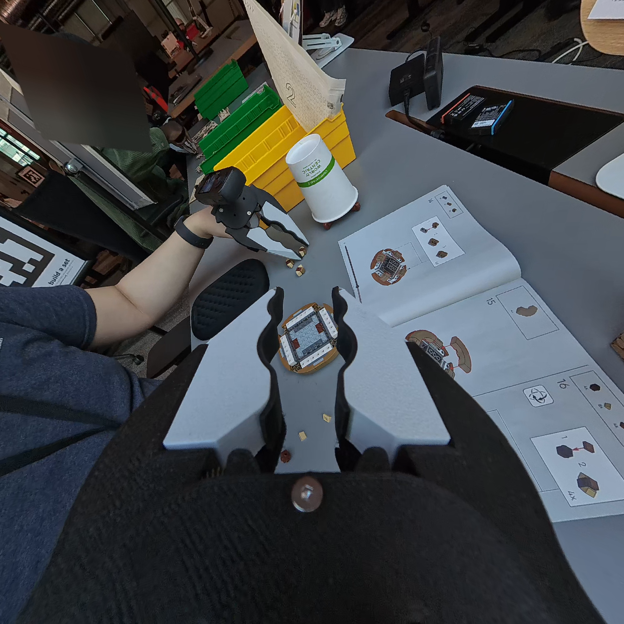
please estimate depth for the upturned white paper cup at 320,180
I need it in centimetres. Answer: 40.3
please estimate depth for the surface at 63,229
I need it in centimetres. Answer: 103.7
please estimate depth for the open instruction booklet at 472,304
I need it in centimetres. Answer: 28.9
please estimate depth for the surface at 306,308
I need it in centimetres. Answer: 38.8
